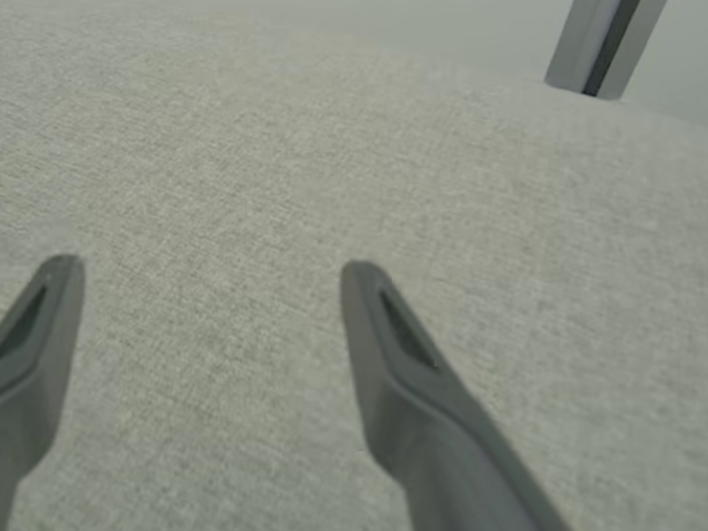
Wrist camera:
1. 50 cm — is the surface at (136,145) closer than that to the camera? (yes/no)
Yes.
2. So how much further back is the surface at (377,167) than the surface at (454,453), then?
Approx. 15.9 cm.
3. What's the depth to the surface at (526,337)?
Approx. 18.2 cm.
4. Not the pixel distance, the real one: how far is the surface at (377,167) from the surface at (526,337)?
Approx. 8.3 cm.
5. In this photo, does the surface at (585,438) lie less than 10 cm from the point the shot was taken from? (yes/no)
No.
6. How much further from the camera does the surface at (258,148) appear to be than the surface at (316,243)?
Approx. 3.5 cm.
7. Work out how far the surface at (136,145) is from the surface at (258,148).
Approx. 4.4 cm.
